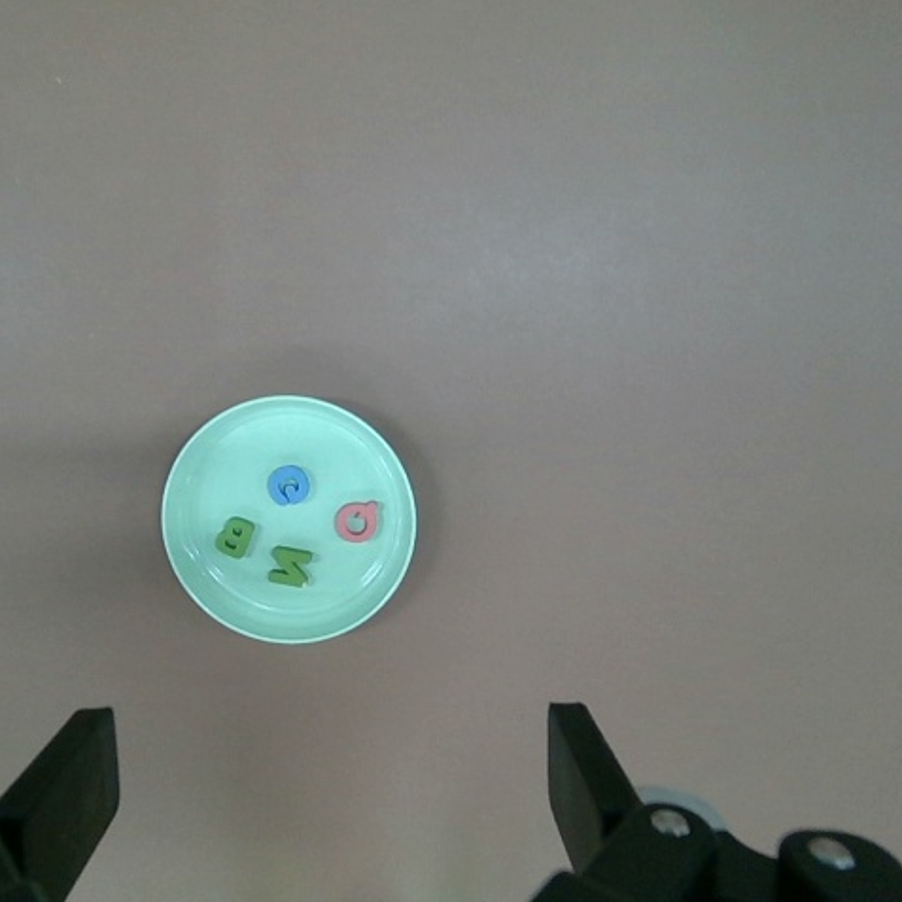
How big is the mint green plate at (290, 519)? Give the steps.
Real size ≈ 19.7 cm
Opposite edges: (199, 430), (377, 608)
Size in the image = √((377 - 199)² + (608 - 430)²) = 252 px
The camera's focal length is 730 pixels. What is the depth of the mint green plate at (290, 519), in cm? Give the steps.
Distance from the camera = focal length × real size / size in the image = 730 × 19.7 / 252 = 57.1 cm
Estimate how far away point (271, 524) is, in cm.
59.3
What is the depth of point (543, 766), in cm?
62.4
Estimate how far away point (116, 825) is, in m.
0.64
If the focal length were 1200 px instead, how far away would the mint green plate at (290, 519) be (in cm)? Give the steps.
Distance from the camera = focal length × real size / size in the image = 1200 × 19.7 / 252 = 93.8 cm
